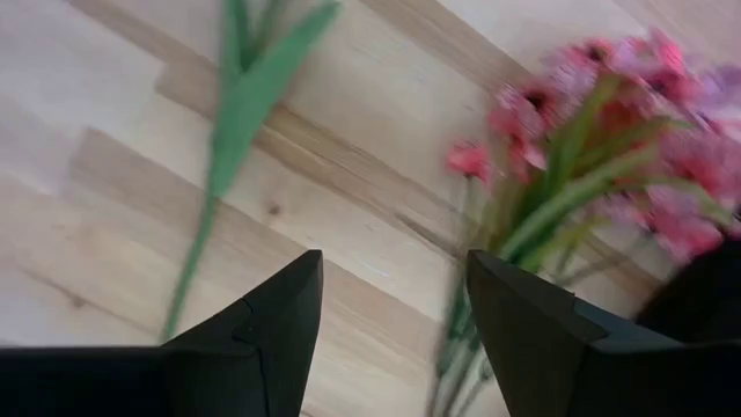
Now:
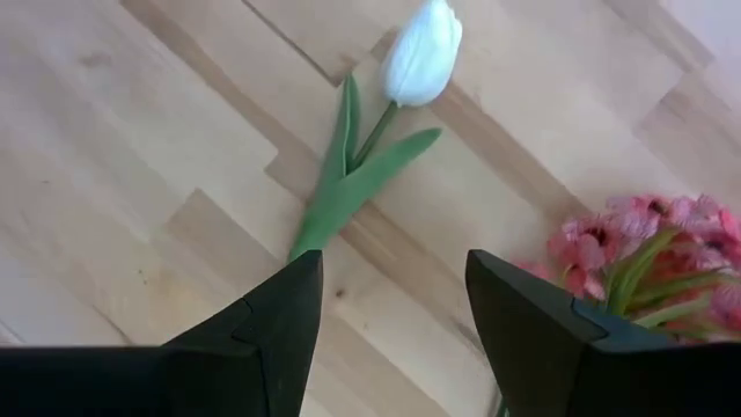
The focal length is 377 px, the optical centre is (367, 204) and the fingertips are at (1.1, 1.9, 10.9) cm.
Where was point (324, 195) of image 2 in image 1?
[228, 106]
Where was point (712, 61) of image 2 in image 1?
out of view
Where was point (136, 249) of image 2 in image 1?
[41, 203]
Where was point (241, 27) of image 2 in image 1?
out of view
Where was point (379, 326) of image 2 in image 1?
[324, 235]
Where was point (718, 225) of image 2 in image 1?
[661, 62]
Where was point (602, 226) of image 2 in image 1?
[540, 87]
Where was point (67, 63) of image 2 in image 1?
out of view
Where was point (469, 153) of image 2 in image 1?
[380, 25]
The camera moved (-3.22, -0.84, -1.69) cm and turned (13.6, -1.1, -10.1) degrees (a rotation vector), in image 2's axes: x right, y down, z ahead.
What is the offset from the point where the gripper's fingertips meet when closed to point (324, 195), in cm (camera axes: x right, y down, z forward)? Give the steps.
Same point in image 1: (228, 106)
Lens distortion: small
Corrected for the turn = (228, 106) rotated by (-13.6, 1.1, 10.1) degrees = (252, 177)
Shift in x = 252 - 324 = -72 px
Pixels from centre = 252 - 367 = -115 px
Depth = (focal length * move right - pixels from centre * move ahead) / shift = (377 * (-3.22) - (-115) * (-1.69)) / (-72) = (-1213.94 - 194.35) / (-72) = -1408.29 / (-72) = 19.6 cm
Right of the camera = (x - centre x) * depth / focal length = (324 - 367) * 19.6 / 377 = -2.2 cm
Down from the camera = (y - centre y) * depth / focal length = (195 - 204) * 19.6 / 377 = -0.5 cm
From the fingertips = (right, down, depth) - fingertips = (-2.2, -0.5, 19.6) - (1.1, 1.9, 10.9) = (-3.3, -2.4, 8.7) cm
Would closing now pinch that exact spot? no
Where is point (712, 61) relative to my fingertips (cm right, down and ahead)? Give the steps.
Same point in image 1: out of view, so can't triangulate
Depth by eye ~ 19.2 cm
Right of the camera ~ 17.8 cm
Down from the camera ~ -7.3 cm
From the fingertips = (right, down, depth) - fingertips = (17.8, -7.3, 19.2) - (1.1, 1.9, 10.9) = (16.7, -9.2, 8.3) cm
Would closing now pinch that exact spot? no
